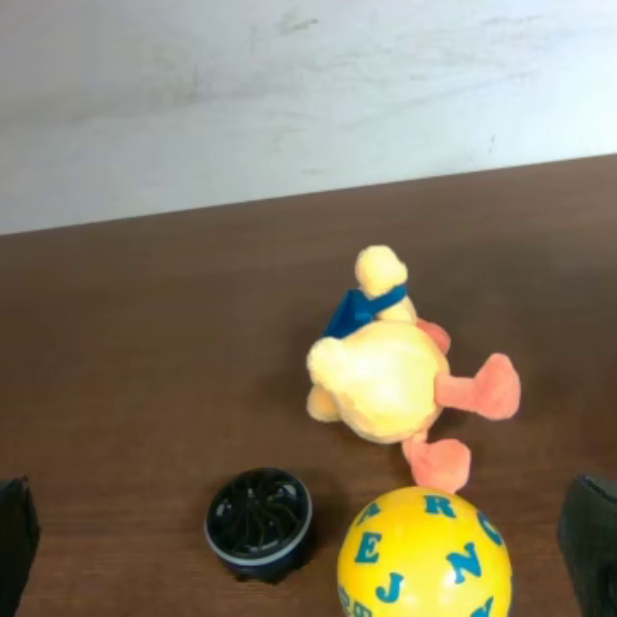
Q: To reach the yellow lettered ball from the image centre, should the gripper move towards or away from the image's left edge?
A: Away from.
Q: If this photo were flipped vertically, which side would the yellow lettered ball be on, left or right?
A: Right.
